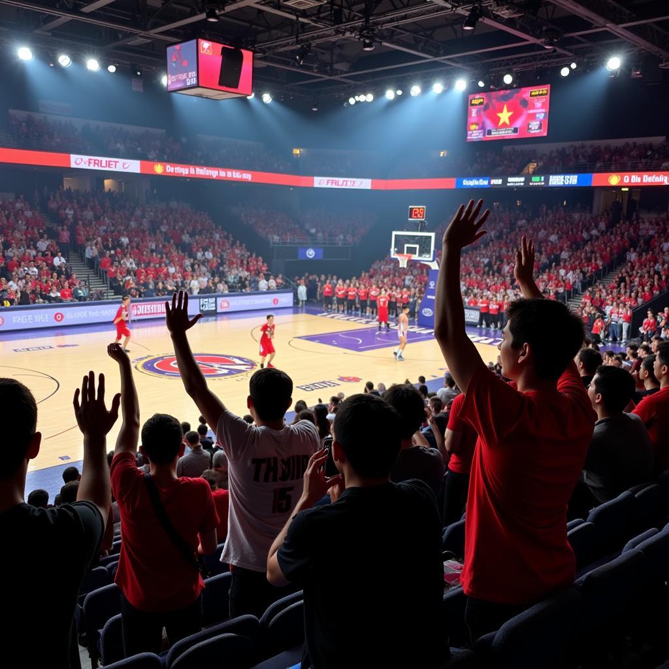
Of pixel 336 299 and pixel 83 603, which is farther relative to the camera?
pixel 336 299

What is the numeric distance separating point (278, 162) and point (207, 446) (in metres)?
29.5

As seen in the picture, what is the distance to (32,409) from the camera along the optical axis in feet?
6.25

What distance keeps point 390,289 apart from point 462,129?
1156 cm

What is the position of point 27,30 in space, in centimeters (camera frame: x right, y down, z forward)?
(-1053, -1044, 2231)

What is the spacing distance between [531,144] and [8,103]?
24863 millimetres

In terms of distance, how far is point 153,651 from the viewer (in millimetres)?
3428

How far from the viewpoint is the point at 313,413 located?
7266 millimetres

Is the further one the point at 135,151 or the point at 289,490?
the point at 135,151

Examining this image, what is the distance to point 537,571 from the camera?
251 centimetres

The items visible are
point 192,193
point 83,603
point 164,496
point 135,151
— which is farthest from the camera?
point 192,193

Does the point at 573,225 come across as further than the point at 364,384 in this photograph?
Yes

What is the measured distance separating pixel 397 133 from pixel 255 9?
49.7 feet

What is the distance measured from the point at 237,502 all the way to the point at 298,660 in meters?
0.82

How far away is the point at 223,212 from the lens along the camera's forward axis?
35719 mm

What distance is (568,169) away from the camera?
29578 mm

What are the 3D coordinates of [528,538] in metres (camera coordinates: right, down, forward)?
(0.74, 0.78, 2.47)

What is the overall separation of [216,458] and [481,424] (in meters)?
4.97

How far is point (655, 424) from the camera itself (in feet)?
16.7

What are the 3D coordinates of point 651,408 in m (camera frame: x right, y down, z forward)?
(2.47, 0.58, 5.07)

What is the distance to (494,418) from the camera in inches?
89.4

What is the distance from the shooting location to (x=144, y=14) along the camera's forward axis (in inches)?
838

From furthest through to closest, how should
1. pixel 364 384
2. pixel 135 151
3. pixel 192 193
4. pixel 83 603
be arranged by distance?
pixel 192 193 > pixel 135 151 > pixel 364 384 > pixel 83 603
